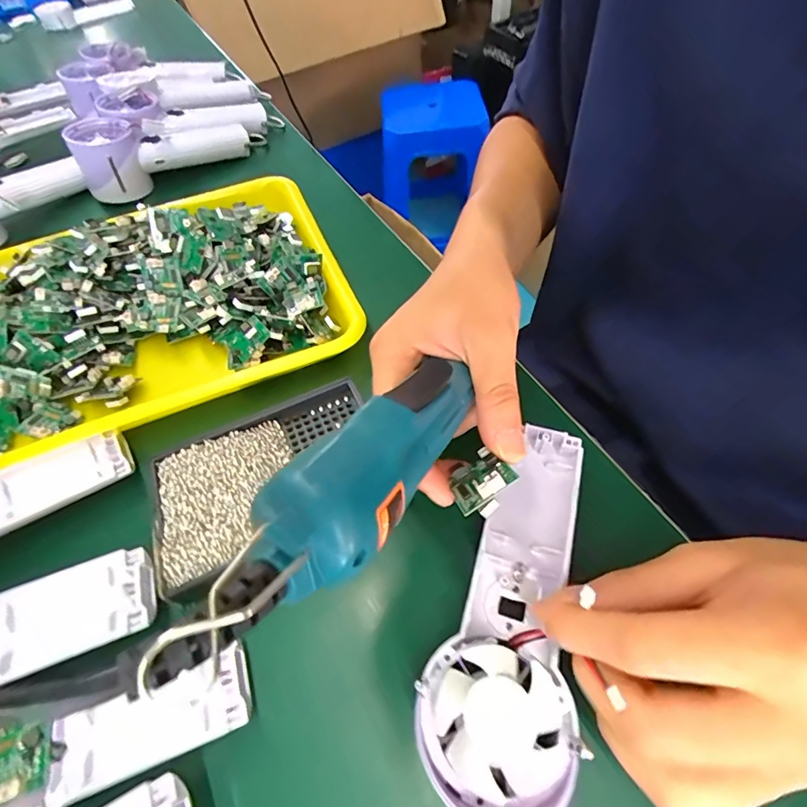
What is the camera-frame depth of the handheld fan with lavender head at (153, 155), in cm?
48.1
